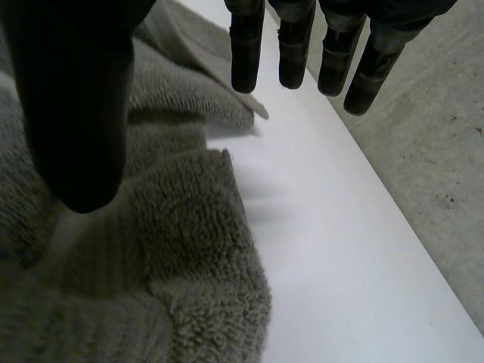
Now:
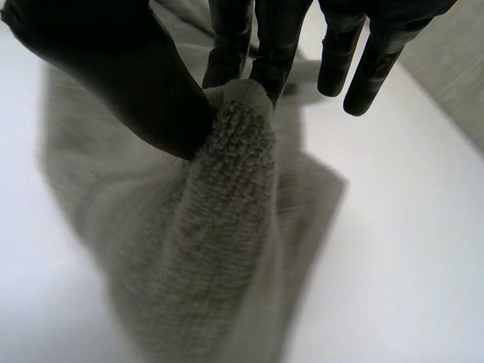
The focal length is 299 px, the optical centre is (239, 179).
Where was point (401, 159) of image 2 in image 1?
[324, 196]
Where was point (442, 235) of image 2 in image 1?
[364, 292]
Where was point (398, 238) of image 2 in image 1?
[320, 303]
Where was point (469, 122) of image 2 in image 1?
[383, 155]
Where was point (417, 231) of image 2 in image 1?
[340, 290]
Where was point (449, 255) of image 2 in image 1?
[371, 317]
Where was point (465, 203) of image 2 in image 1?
[383, 247]
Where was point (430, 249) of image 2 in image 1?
[353, 314]
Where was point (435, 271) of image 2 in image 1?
[359, 344]
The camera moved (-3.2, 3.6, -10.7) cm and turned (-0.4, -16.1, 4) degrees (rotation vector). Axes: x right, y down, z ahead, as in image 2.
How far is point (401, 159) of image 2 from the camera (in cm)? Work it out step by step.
In image 1: (324, 196)
Lens distortion: small
Without the rotation = (324, 196) rotated by (0.4, 16.1, -4) degrees = (427, 186)
Shift in y = 186 - 159 = 27 px
Pixels from centre = 186 - 179 = 7 px
Depth = (focal length * move down - pixels from centre * move ahead) / shift = (299 * 3.6 - 7 * (-10.7)) / 27 = (1076.4 - (-74.9)) / 27 = 1151.3 / 27 = 42.6 cm
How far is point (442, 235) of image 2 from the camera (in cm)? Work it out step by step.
In image 1: (364, 292)
Lens distortion: small
Without the rotation = (364, 292) rotated by (0.4, 16.1, -4) degrees = (488, 297)
Shift in y = 297 - 235 = 62 px
Pixels from centre = 297 - 179 = 118 px
Depth = (focal length * move down - pixels from centre * move ahead) / shift = (299 * 3.6 - 118 * (-10.7)) / 62 = (1076.4 - (-1262.6)) / 62 = 2339 / 62 = 37.7 cm
